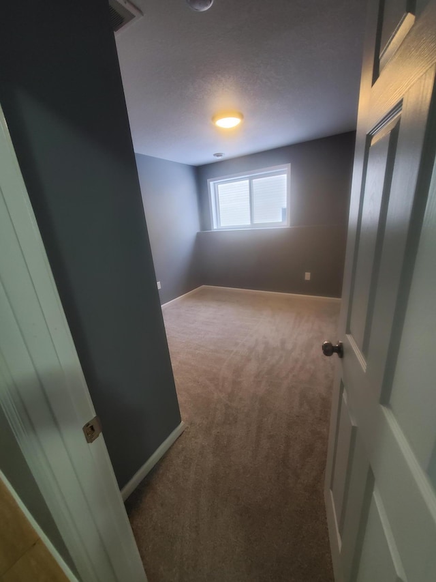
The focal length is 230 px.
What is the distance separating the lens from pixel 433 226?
0.33m

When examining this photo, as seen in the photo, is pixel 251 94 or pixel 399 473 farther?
pixel 251 94

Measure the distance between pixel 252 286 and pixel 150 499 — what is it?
344cm

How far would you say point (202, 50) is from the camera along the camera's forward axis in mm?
1437

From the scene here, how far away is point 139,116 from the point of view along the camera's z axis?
221 centimetres

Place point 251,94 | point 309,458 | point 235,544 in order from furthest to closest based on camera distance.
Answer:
point 251,94 → point 309,458 → point 235,544

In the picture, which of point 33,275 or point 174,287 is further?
point 174,287

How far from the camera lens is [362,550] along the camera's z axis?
0.62m

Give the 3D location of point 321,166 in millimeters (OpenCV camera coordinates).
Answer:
(1549, -1871, 3391)

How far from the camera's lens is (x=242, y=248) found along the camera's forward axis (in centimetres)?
418

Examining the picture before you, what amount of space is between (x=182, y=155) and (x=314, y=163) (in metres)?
2.04

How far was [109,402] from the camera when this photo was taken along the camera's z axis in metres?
1.09

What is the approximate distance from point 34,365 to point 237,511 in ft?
4.10

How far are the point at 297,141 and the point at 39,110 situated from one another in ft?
11.6

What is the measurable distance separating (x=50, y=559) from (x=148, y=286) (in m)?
1.01

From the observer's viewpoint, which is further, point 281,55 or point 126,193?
point 281,55

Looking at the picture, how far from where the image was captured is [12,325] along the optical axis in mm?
424

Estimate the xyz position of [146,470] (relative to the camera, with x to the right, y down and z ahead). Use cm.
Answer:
(-42, 105, 132)

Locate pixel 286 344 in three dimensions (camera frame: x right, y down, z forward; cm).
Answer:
(77, 60, 254)

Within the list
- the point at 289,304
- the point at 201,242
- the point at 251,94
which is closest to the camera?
the point at 251,94

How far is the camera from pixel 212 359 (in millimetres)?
2371

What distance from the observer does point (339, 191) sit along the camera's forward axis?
336cm

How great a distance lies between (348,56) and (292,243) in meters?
2.33
